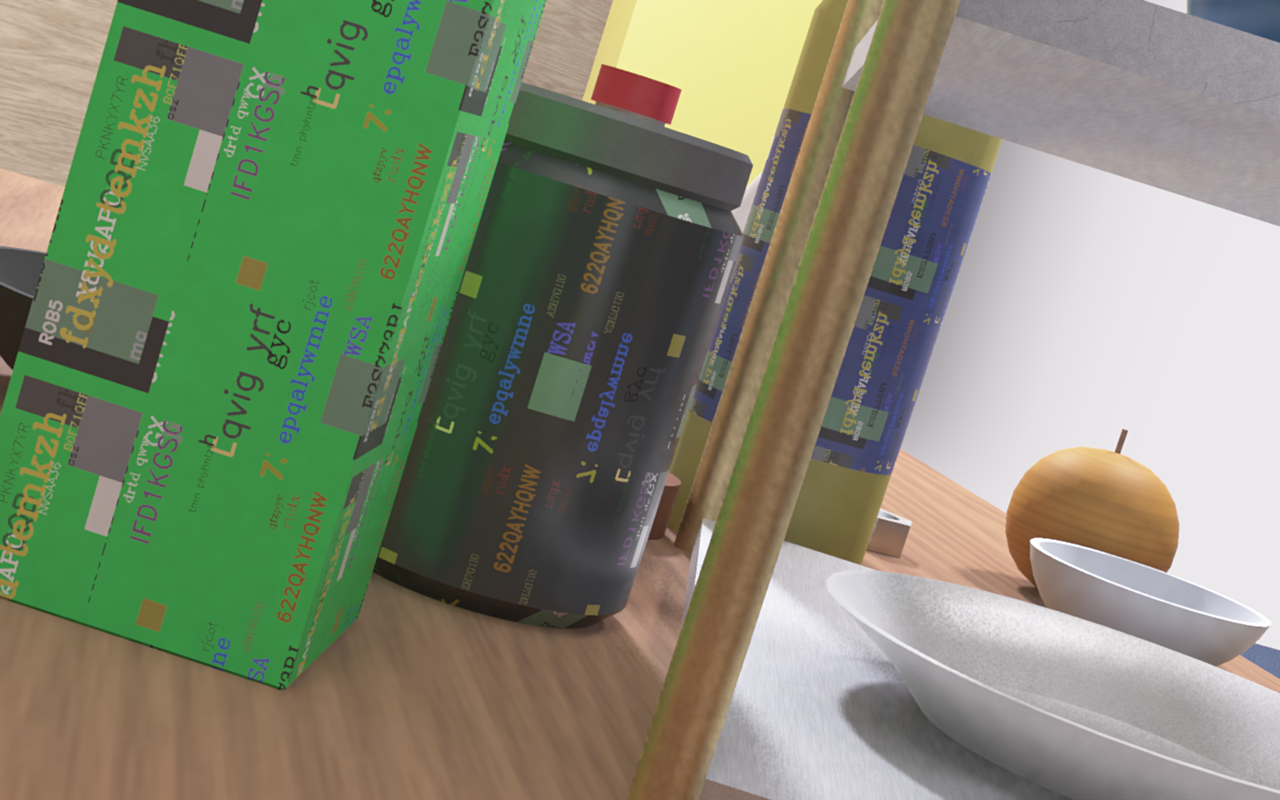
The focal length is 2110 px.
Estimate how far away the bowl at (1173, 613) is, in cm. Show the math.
True size ≈ 8.1 cm
Endpoints: (1032, 564), (1255, 642)
Apparent size = √((1255 − 1032)² + (642 − 564)²) = 236 px
Distance from the camera = focal length × true size / apparent size = 2110 × 8.1 / 236 = 72.4 cm
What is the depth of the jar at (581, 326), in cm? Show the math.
True size ≈ 12.7 cm
Endpoints: (493, 616), (644, 120)
Apparent size = √((644 − 493)² + (616 − 120)²) = 518 px
Distance from the camera = focal length × true size / apparent size = 2110 × 12.7 / 518 = 51.7 cm
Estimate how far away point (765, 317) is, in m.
0.689
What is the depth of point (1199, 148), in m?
0.491
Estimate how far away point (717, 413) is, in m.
0.697
